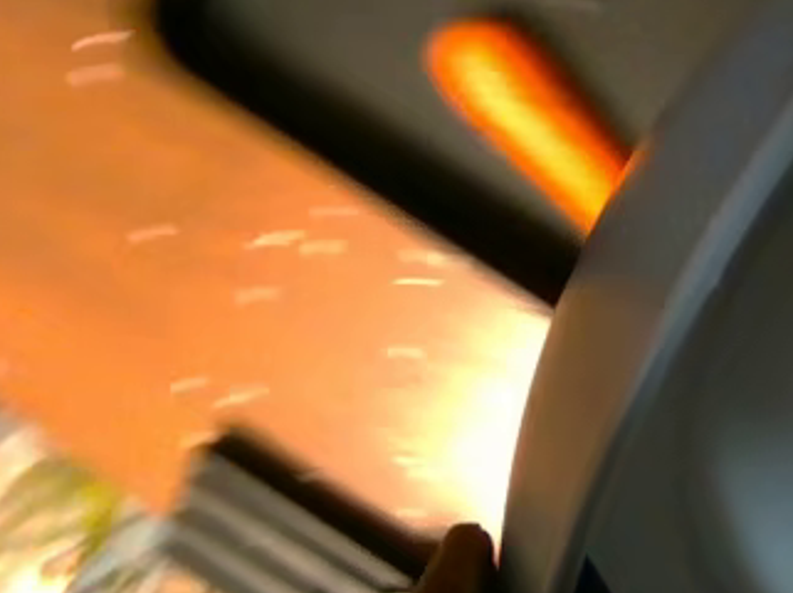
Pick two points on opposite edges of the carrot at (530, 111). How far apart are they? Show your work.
Actual size ~ 3.6 cm
Edge pixels: (497, 147), (565, 75)
Size in the image = sqrt((565 - 497)**2 + (147 - 75)**2) = 99 px
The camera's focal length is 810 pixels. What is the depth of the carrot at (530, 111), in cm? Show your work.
Depth = focal length * actual size / size in the image = 810 * 3.6 / 99 = 29.5 cm
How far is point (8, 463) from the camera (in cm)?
86.8
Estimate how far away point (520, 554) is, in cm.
7.5
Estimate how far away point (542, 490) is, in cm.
7.3
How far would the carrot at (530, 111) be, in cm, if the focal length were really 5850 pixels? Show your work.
Depth = focal length * actual size / size in the image = 5850 * 3.6 / 99 = 212.7 cm
